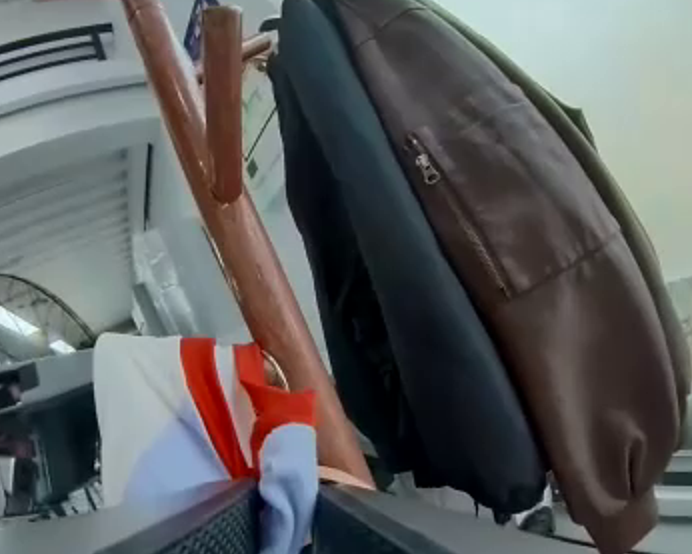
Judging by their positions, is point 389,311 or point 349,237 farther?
point 349,237

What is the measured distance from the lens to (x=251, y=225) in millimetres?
160

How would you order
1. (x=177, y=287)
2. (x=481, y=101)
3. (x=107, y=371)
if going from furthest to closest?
(x=177, y=287), (x=481, y=101), (x=107, y=371)

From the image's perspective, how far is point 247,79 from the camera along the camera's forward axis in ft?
2.815

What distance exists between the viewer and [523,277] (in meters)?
0.226

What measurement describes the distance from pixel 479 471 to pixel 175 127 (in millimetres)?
338

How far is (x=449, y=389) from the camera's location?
0.757 feet

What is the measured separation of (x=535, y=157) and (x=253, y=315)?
250mm

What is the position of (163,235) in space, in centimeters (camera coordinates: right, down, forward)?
(-95.3, -25.4, 143.5)

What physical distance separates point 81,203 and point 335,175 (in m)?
2.877

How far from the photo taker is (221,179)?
151mm

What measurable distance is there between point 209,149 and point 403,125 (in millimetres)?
182

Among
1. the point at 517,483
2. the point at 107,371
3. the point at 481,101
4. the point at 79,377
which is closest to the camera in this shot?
the point at 107,371

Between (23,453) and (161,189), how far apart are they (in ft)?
7.257

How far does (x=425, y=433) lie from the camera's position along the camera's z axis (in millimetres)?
246

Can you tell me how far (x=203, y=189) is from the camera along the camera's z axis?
0.520 ft

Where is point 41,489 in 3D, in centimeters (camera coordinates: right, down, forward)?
(-22.1, 14.9, 11.7)

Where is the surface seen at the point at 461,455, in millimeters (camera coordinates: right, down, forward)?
(103, 145, 226)

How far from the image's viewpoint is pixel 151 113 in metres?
1.502

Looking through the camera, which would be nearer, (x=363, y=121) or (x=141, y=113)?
(x=363, y=121)

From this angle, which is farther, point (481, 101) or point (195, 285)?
point (195, 285)

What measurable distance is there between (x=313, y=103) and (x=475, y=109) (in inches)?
5.86

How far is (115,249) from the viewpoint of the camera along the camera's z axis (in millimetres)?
2869
